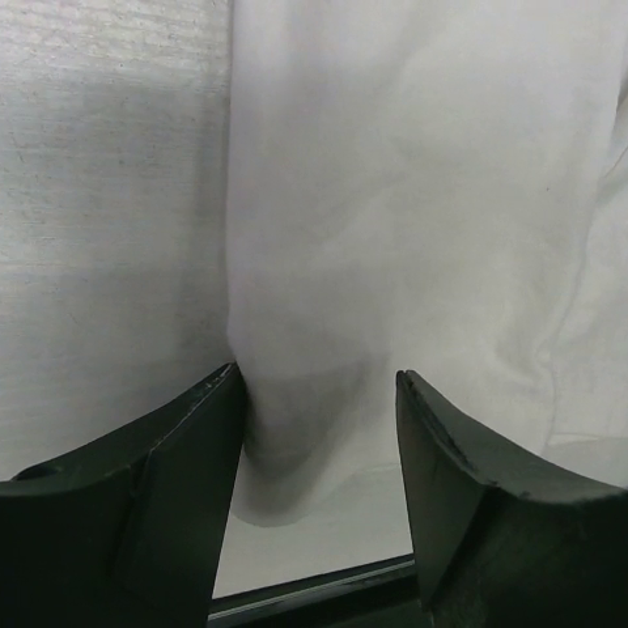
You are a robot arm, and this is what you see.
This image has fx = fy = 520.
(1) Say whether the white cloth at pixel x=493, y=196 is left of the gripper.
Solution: No
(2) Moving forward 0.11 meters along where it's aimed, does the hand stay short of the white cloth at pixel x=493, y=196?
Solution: No
